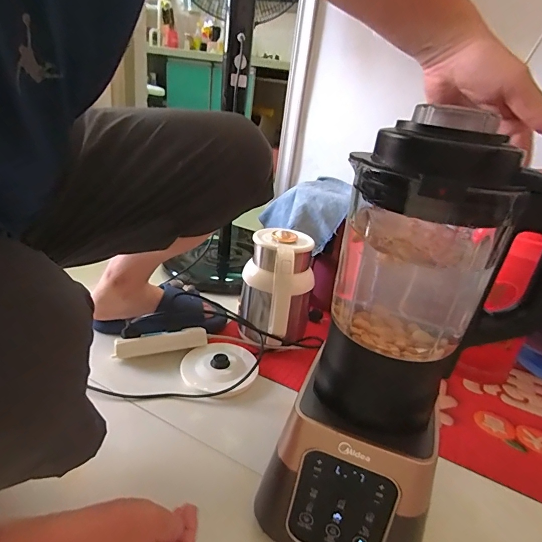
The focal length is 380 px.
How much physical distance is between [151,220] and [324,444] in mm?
398

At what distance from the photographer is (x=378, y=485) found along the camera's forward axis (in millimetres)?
367

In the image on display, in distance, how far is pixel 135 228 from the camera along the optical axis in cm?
56.7

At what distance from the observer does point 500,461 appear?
588 millimetres

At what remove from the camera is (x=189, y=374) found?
69.6 centimetres

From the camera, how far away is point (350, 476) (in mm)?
376

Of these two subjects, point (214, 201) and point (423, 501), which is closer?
point (423, 501)

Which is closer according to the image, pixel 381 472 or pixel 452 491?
pixel 381 472

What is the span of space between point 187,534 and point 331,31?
45.39 inches

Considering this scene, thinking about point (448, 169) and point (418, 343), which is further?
point (418, 343)

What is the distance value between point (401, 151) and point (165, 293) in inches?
24.71

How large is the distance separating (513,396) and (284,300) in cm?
51.3

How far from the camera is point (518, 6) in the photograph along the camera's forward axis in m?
0.91

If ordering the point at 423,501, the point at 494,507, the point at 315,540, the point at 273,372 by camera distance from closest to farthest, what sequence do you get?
the point at 423,501, the point at 315,540, the point at 494,507, the point at 273,372

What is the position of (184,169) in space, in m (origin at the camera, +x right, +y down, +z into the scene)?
(-0.125, -0.146, 0.549)

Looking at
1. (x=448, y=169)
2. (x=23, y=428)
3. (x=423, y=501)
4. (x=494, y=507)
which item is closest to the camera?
(x=23, y=428)

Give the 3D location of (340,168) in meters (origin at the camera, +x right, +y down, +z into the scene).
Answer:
(0.211, -0.311, 1.152)

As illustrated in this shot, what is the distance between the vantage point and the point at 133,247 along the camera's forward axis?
22.76 inches

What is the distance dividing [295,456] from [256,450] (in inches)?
7.64

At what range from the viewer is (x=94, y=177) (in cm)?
49.4

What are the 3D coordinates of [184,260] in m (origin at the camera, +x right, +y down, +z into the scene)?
(-0.288, -0.033, 1.249)

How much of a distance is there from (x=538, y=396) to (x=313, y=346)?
477mm

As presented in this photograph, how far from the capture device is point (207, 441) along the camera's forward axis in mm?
581
